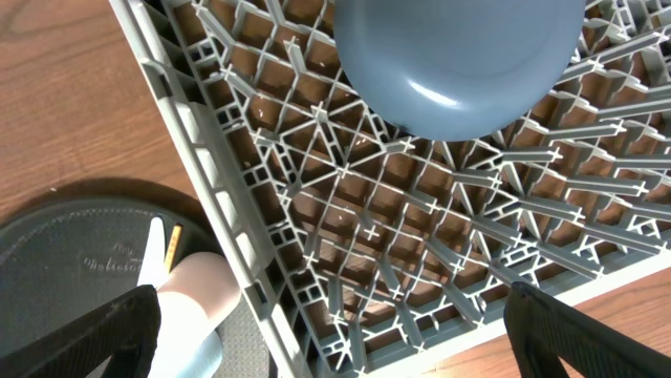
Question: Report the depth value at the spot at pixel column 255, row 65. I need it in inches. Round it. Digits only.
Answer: 14

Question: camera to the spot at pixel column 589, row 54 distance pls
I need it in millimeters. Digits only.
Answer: 339

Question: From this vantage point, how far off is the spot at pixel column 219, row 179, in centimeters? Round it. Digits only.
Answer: 29

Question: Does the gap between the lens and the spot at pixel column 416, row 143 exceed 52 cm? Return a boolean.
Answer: False

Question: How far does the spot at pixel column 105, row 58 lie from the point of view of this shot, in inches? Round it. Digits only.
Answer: 14

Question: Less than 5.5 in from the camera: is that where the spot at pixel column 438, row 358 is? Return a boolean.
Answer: False

